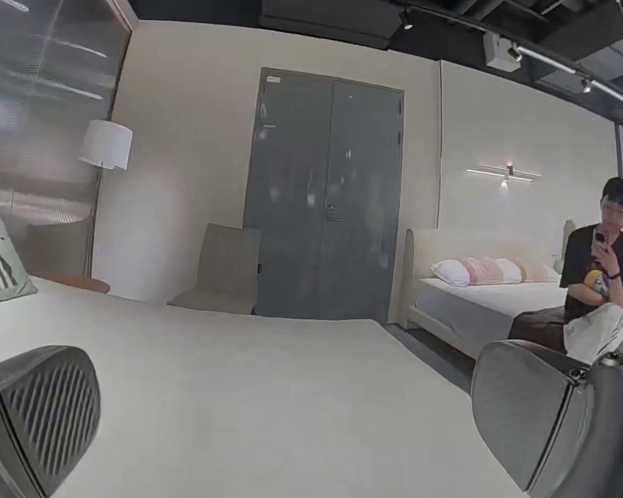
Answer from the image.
What's the distance from my viewpoint to the point at <402, 85>?
A. 148 cm
B. 625 cm
C. 304 cm
C.
140 cm — is the point at <536, 54> closer than that to the camera?
A. No
B. Yes
A.
From where this photo was taken, how far away is the point at <275, 279>?
A. 2254 cm
B. 1150 cm
C. 299 cm
D. 587 cm
C.
Can you tell if the point at <170, 76> is closer to the camera than the point at <565, 223>?
A. No
B. Yes
B.
Give me the range from the camera to the point at <553, 25>.
A. 526 cm
B. 155 cm
C. 285 cm
C.
